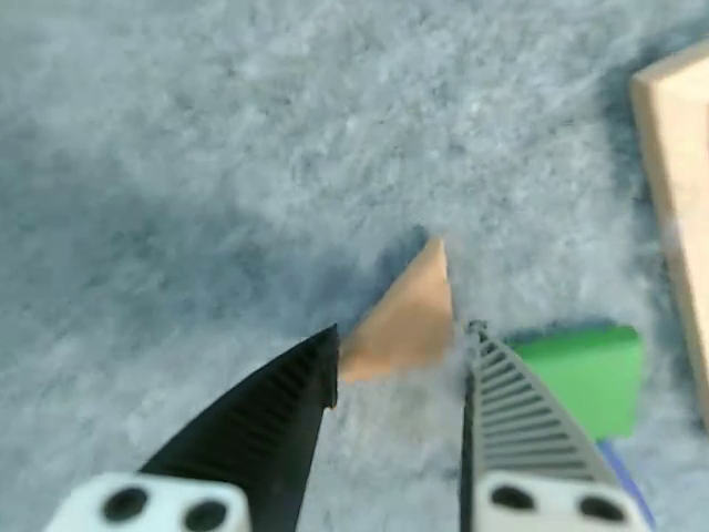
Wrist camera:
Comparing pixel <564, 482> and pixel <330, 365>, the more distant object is pixel <330, 365>.
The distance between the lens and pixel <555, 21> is 92 millimeters.
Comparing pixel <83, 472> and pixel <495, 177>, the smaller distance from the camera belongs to pixel <495, 177>.
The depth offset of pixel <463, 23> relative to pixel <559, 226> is -23 millimeters.
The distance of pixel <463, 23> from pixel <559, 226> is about 50 millimeters.
